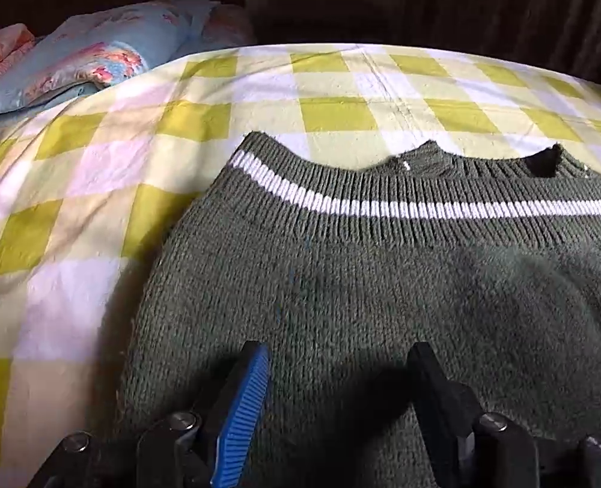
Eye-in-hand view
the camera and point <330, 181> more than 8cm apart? yes
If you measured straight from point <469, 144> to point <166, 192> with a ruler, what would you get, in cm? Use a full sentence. The Euclidean distance from point <469, 144> to point <166, 192> measures 22.3cm.
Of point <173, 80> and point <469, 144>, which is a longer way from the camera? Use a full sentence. Seen from the camera, of point <173, 80> and point <469, 144> the further one is point <173, 80>.
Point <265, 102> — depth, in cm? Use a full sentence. The distance between the lens and point <265, 102> is 29.5cm.
